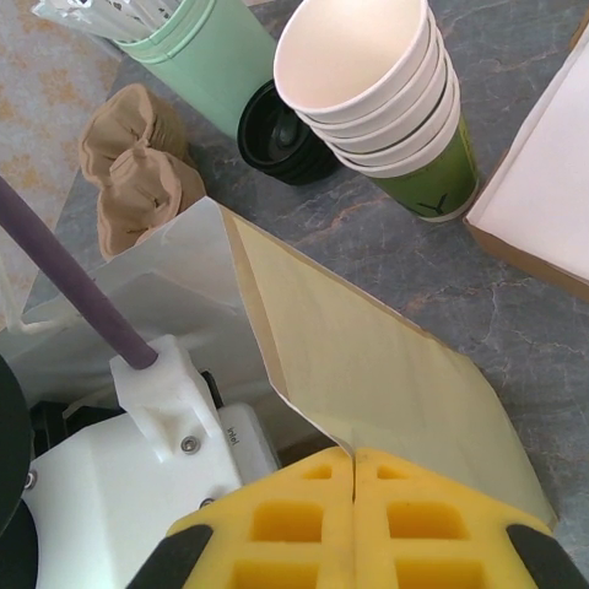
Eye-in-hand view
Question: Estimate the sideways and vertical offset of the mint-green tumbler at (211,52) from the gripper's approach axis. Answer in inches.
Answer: left 4.9 inches, up 3.1 inches

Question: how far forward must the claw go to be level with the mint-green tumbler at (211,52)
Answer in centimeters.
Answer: 38.1 centimeters

